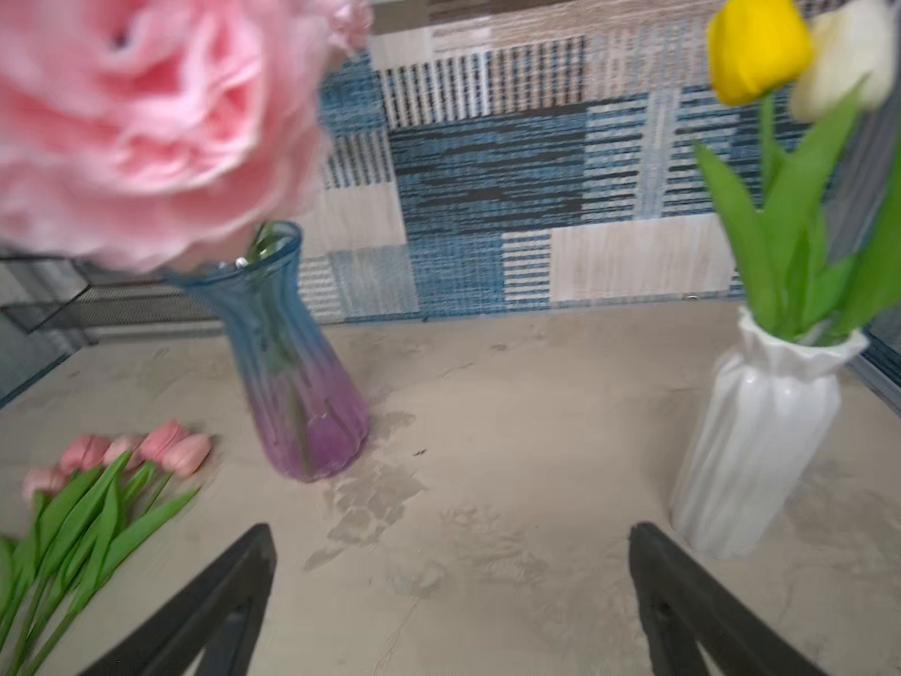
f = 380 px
What two moves in the plane normal to the approach direction would put the TCP in line with the stem at (x=70, y=616)? Report lengths in mm.
Answer: left 323 / down 251
I want to know how far the white vase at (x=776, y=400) is from the camera. Report lengths in mm. Digits only.
Answer: 197
Ignoring left-right and up-down, how far ahead of the fingers along the tool axis is the stem at (x=70, y=616)? Report lengths in mm. Digits only.
Answer: 121
how much up/down does the arm need to go, in the end effector's frame, to face the large leaf at (x=742, y=223) straight on
Report lengths in mm.
Answer: up 50
Determine the left-right offset of the large leaf at (x=742, y=223) from the fingertips. Report lengths in mm.
Answer: right 143
How much do the fingers need to go left or right to get in line with the pink flower at (x=186, y=454)? Report lengths in mm.
Answer: left 291
